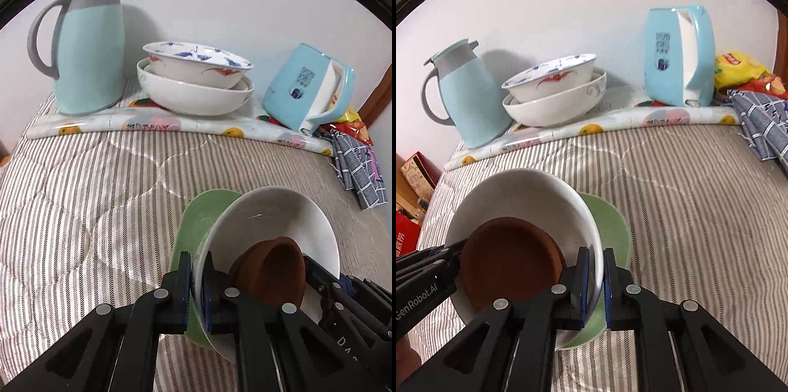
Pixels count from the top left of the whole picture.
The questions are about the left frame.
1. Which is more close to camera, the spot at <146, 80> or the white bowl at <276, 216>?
the white bowl at <276, 216>
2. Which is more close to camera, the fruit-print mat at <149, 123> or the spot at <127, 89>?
the fruit-print mat at <149, 123>
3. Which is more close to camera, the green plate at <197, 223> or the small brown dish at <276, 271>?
the small brown dish
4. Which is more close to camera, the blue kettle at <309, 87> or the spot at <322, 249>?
the spot at <322, 249>
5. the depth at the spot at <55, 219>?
16.1 cm
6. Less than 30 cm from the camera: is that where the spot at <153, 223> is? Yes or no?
yes
